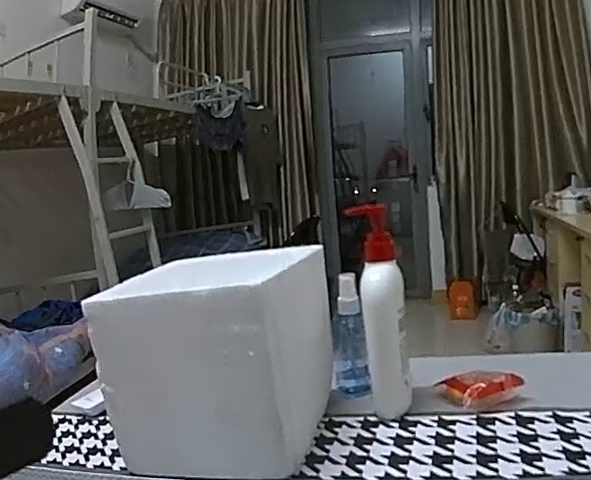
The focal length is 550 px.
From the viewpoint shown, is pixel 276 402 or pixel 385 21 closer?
pixel 276 402

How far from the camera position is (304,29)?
407.7 centimetres

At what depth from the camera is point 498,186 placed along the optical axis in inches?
147.27

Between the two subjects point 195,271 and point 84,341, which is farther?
point 84,341

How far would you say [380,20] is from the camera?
4.094 meters

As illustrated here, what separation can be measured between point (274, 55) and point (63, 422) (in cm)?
385.8

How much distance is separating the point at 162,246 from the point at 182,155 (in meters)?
0.845

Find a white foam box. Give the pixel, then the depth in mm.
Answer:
(216,359), 412 mm

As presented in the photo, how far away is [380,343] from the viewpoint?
492 mm

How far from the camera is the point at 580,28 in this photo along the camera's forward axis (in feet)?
11.405

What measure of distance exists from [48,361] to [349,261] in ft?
9.460

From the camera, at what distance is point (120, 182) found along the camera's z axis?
7.815 feet

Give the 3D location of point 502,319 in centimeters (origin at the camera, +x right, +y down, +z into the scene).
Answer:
(103.6, 38.9, 260.7)

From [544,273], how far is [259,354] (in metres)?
3.038

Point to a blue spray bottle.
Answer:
[351,341]

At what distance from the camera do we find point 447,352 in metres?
2.871

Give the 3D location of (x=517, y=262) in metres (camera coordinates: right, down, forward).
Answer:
(1.341, 0.117, 3.161)

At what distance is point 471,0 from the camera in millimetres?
3682

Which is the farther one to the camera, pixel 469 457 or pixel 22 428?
pixel 469 457
